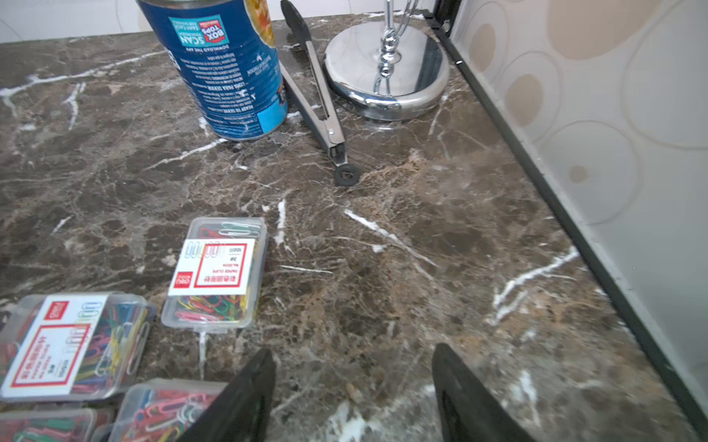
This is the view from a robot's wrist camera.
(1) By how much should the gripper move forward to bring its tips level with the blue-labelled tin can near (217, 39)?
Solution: 139 mm
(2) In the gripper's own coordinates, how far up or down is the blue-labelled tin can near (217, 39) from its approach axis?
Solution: up: 115 mm
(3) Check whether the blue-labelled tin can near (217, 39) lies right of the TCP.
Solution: no
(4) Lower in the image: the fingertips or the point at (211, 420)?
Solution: the point at (211, 420)
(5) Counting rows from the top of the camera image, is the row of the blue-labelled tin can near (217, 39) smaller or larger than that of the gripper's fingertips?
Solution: smaller
